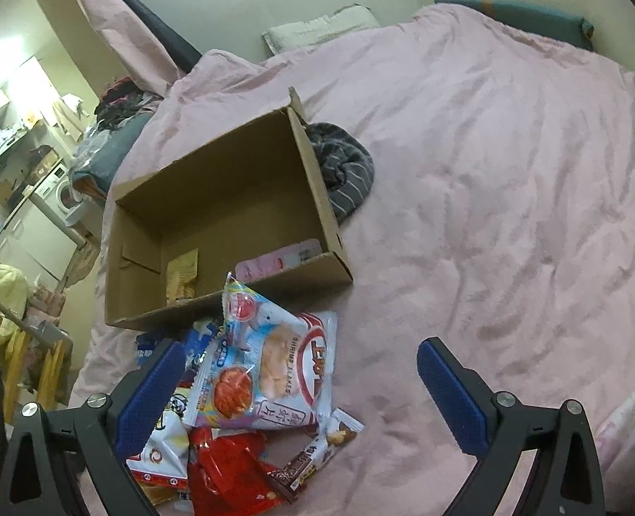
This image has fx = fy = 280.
**does the white pillow at (322,27) exceed 2000 millimetres in distance from the camera**
no

**I'd like the distance from the camera to the tan packet at (184,272). (Unit: millimetres) No need to be exact.**
355 millimetres

**distance camera the grey striped cloth at (345,170)
(Unit: millimetres) No need to be exact.**
350 millimetres

**what depth is the red bag at (230,473) at
(Unit: millimetres) No need to be exact.**
157 millimetres

**At what distance from the camera does the box at (225,212) appear? (Unit: millimetres) No need to be exact.**
383 millimetres

**Which is at a greater distance from the camera, point (155,383) or point (74,242)?**
point (74,242)

